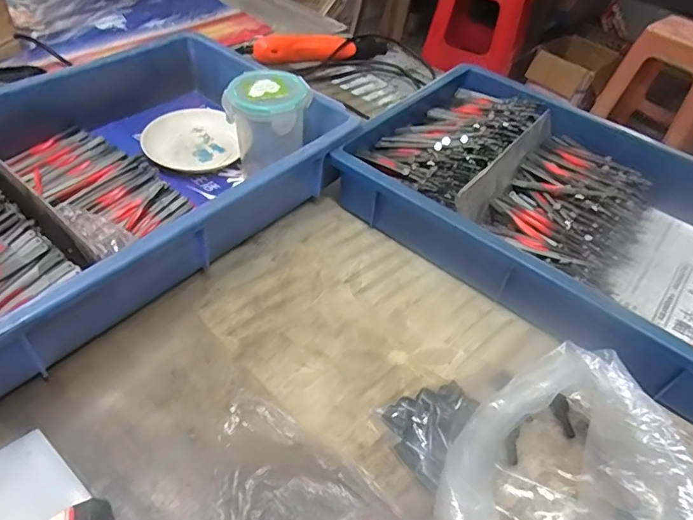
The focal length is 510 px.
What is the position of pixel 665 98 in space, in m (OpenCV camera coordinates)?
(1.285, -0.649, 2.044)

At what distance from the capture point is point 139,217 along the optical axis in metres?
0.465

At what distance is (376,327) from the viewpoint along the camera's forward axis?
0.448m

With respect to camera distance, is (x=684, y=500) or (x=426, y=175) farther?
(x=426, y=175)

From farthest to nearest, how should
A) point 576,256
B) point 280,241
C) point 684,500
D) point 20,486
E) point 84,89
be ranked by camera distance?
point 84,89
point 280,241
point 576,256
point 20,486
point 684,500

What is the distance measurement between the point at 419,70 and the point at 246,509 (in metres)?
0.693

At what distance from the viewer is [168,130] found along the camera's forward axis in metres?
0.590

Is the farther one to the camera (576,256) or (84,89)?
(84,89)

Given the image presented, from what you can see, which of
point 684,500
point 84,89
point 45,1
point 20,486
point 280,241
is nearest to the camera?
point 684,500

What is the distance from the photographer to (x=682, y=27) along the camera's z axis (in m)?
1.664

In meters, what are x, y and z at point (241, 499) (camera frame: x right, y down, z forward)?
(-0.067, 0.153, 0.325)

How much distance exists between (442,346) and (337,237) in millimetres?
159

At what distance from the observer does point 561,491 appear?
1.178 ft

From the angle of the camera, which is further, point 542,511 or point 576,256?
point 576,256

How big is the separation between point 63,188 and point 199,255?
16.9 centimetres

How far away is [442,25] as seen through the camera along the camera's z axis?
1.917 metres

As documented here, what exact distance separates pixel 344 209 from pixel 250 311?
0.171m

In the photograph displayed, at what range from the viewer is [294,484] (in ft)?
1.131

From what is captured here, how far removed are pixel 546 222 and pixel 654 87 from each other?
1980mm

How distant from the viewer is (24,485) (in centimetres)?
32.4

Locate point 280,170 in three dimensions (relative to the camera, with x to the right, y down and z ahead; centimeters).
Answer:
(-5.9, -8.1, 45.4)

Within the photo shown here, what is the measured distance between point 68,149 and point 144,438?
331mm

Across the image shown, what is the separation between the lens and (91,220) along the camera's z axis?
0.422m
